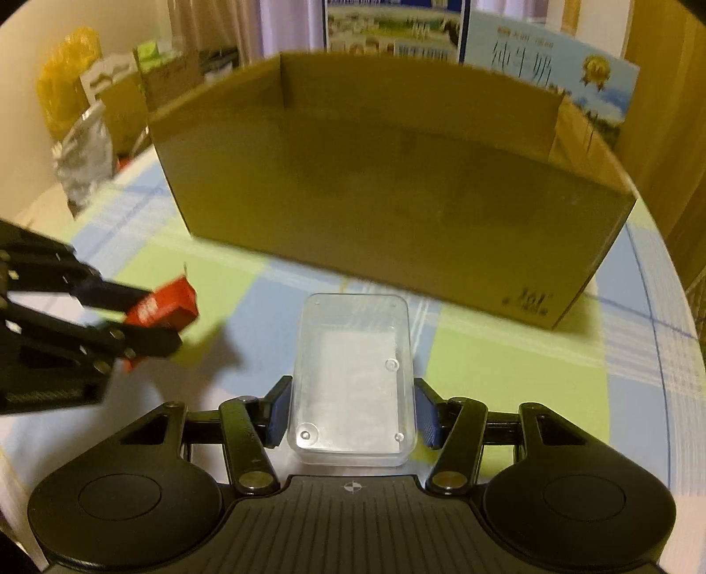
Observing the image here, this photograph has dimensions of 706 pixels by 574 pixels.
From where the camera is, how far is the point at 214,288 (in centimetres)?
25.4

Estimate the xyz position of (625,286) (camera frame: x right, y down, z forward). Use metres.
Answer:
(0.280, -0.019, 0.252)

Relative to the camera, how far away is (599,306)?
238 millimetres

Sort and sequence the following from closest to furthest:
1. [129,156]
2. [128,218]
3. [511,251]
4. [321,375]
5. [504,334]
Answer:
[321,375] < [511,251] < [504,334] < [128,218] < [129,156]

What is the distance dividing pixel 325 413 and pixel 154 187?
0.392 metres

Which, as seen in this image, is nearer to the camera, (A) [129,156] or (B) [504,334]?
(B) [504,334]

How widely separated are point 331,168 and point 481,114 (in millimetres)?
229

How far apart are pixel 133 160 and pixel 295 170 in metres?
1.083

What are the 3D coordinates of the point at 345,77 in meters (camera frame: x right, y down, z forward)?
(-0.008, -0.260, 0.313)

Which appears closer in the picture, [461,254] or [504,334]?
[461,254]

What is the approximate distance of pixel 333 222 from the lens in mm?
218

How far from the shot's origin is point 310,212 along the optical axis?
0.710 feet

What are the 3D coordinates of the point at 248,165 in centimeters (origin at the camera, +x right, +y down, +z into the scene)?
(-6.9, -9.3, 19.9)

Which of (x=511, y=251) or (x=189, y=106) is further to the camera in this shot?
(x=189, y=106)

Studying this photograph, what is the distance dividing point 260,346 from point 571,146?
0.303 meters

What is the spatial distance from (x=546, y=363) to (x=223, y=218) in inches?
10.91

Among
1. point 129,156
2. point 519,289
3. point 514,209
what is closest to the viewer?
point 514,209

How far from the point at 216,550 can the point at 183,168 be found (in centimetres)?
25.9

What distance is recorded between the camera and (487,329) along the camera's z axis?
228mm

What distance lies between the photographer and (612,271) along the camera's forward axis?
264mm

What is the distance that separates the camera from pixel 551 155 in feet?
0.935

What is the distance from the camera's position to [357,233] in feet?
0.717

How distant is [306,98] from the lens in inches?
13.70
